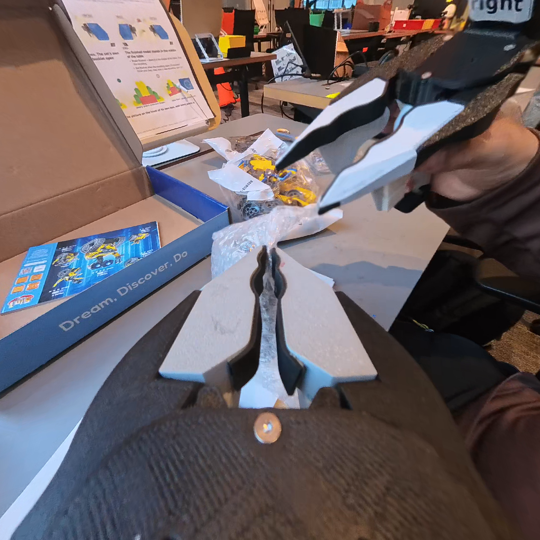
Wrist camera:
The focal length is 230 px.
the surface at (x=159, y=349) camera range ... 7.1 cm
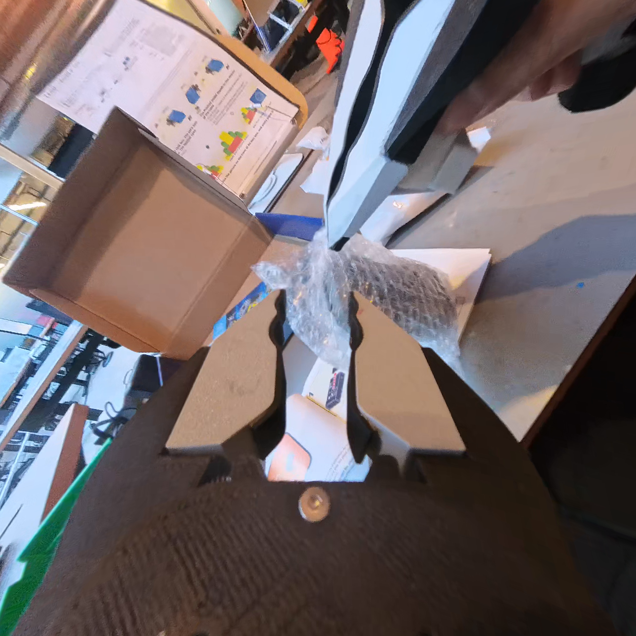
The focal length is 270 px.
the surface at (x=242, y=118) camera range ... 54.7 cm
